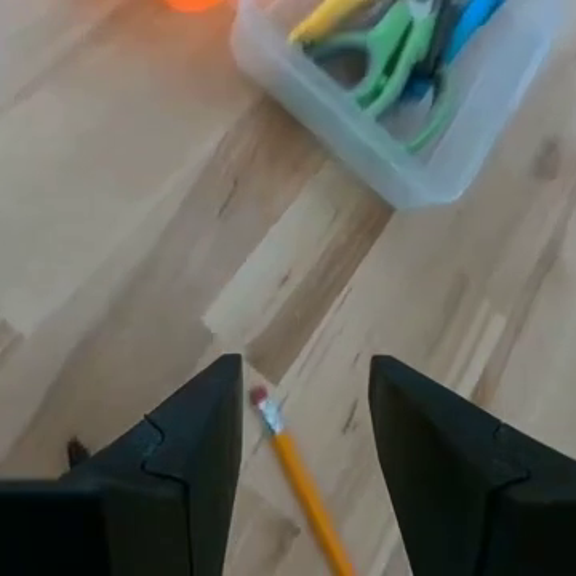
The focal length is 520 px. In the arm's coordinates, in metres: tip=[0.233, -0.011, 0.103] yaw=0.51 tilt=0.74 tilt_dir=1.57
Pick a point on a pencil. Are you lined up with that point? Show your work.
Pencil: at (303, 487)
Where the gripper would land if lowered vertically: (180, 409)
Error right in the picture ≈ 0.053 m
Error up in the picture ≈ -0.030 m
Picture right, in the arm's axes = (cos(yaw), sin(yaw)) = (cos(0.51), sin(0.51)) = (0.873, 0.488)
Picture up, in the arm's axes = (-sin(yaw), cos(yaw)) = (-0.488, 0.873)
Move = error right × picture right + error up × picture up = 0.053 × (0.873, 0.488) + (-0.030) × (-0.488, 0.873) = (0.061, 0.000) m
New position = tip + move = (0.233, -0.011) + (0.061, 0.000) = (0.294, -0.011) m
Distance to move = √(0.061² + 0.000²) = 0.061 m
Lined up (within 0.02 m)? 0.061 ≥ 0.02, so no
